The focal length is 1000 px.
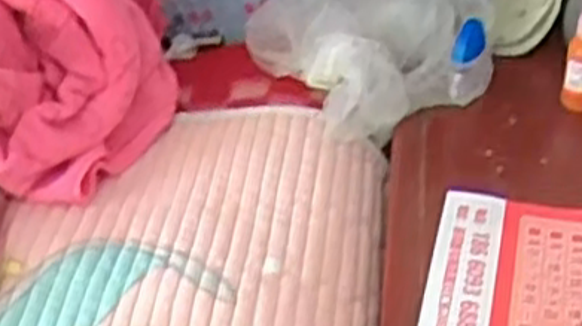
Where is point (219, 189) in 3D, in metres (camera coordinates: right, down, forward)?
(-0.041, 0.016, 0.582)

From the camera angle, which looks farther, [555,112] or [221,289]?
[555,112]

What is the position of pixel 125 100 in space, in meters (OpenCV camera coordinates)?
(-0.100, -0.038, 0.615)

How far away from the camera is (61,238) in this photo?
1.880 ft

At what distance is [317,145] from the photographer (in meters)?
0.611

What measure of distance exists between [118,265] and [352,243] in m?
0.125

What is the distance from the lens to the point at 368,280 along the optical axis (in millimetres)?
532

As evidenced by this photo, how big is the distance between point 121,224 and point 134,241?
2.5 centimetres

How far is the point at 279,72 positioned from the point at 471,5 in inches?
6.00

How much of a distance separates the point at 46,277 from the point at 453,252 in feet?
0.713

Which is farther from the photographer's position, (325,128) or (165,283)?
(325,128)

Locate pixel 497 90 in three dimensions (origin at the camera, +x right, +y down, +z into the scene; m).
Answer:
(0.133, -0.047, 0.641)

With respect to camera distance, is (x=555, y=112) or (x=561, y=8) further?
(x=561, y=8)

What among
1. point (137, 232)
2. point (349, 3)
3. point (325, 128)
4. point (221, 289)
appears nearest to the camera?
point (221, 289)

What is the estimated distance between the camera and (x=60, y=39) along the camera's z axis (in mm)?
617

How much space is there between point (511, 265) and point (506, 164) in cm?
9.7

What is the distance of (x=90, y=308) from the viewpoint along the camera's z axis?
512 millimetres

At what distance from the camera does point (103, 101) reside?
0.613 meters

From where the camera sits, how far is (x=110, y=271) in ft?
1.750

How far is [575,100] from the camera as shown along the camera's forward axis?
0.635m

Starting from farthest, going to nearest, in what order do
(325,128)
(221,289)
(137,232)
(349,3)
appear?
(349,3) → (325,128) → (137,232) → (221,289)

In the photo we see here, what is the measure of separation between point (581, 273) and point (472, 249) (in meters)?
0.056

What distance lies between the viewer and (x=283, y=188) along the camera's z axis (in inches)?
22.76
